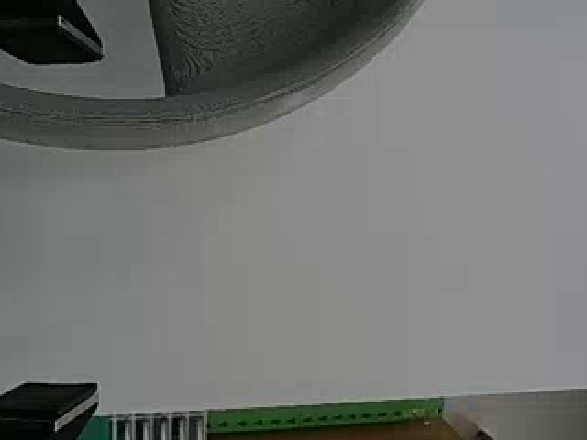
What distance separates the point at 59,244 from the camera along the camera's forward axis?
0.684ft

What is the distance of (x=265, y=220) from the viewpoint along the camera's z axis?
228mm

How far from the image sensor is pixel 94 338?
21.5 cm

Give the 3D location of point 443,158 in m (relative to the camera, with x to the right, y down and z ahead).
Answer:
(0.094, -0.039, 0.247)

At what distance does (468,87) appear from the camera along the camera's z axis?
24.6cm

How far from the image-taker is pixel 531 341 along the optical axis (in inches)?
10.59

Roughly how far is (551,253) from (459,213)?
0.08 meters

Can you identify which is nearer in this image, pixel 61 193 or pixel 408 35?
pixel 61 193

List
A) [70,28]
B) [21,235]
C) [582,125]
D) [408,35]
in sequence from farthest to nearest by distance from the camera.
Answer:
[582,125] > [408,35] > [21,235] > [70,28]

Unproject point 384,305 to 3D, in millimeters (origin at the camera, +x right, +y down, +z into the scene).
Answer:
(57, 53, 247)

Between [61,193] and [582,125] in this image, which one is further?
[582,125]

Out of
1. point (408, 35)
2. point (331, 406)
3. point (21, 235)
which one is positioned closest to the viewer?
point (21, 235)

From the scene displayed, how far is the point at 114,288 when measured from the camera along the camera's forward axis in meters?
0.22

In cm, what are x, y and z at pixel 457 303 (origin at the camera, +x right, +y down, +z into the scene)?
(10.7, 5.5, 25.6)

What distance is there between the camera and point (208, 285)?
0.738 feet

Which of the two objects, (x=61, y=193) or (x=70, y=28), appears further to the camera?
(x=61, y=193)

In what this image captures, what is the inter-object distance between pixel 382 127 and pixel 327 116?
35 millimetres

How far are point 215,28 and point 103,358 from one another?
0.18 metres

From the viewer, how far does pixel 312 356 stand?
241 mm

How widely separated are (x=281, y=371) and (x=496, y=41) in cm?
24.6

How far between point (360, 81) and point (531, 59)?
11.9cm

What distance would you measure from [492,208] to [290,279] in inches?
5.52

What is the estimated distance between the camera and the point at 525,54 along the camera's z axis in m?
0.25
